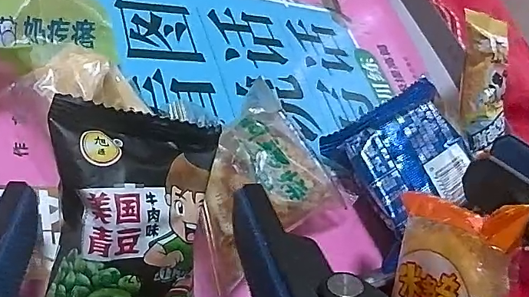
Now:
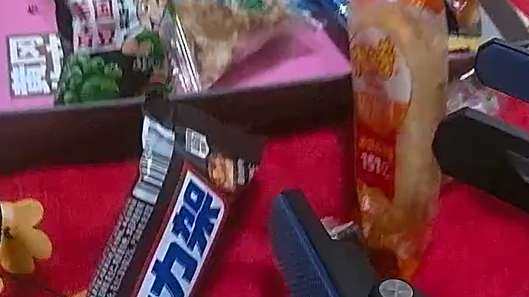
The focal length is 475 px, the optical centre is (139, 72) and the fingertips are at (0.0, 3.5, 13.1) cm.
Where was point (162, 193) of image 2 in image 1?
out of view
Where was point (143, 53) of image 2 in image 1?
[170, 263]
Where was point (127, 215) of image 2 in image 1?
out of view
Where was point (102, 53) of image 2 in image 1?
[119, 261]
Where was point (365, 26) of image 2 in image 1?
[427, 248]
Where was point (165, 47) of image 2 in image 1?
[193, 250]
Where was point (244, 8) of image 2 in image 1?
[285, 195]
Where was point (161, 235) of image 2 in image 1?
out of view
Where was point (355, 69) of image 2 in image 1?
[401, 285]
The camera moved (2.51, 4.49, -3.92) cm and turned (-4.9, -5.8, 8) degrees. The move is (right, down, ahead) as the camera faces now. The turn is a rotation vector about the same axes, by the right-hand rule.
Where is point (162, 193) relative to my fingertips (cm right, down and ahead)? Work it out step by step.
Same point in image 1: out of view, so can't triangulate
Estimated depth ≈ 12.9 cm
Right of the camera = (x - centre x) * depth / focal length = (162 - 139) * 12.9 / 475 = 0.6 cm
Down from the camera = (y - centre y) * depth / focal length = (193 - 72) * 12.9 / 475 = 3.3 cm
From the fingertips = (right, down, depth) - fingertips = (0.6, 3.3, 12.9) - (0.0, 3.5, 13.1) = (0.6, -0.2, -0.2) cm
Between the fingers? yes
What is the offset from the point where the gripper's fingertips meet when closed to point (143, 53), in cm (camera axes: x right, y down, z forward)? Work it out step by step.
Same point in image 1: (170, 263)
Lens distortion: large, but it mostly cancels out here
Without the rotation = (170, 263) rotated by (4.9, 5.8, -8) degrees = (240, 210)
Parallax in y = 210 - 53 = 157 px
Pixels from centre = 210 - 72 = 138 px
Depth = (focal length * move down - pixels from centre * move ahead) / parallax = (475 * 4.49 - 138 * (-3.92)) / 157 = (2132.75 - (-540.96)) / 157 = 2673.71 / 157 = 17.0 cm
Right of the camera = (x - centre x) * depth / focal length = (143 - 139) * 17.0 / 475 = 0.1 cm
Down from the camera = (y - centre y) * depth / focal length = (53 - 72) * 17.0 / 475 = -0.7 cm
From the fingertips = (right, down, depth) - fingertips = (0.1, -0.7, 17.0) - (0.0, 3.5, 13.1) = (0.1, -4.2, 3.9) cm
Between the fingers? no
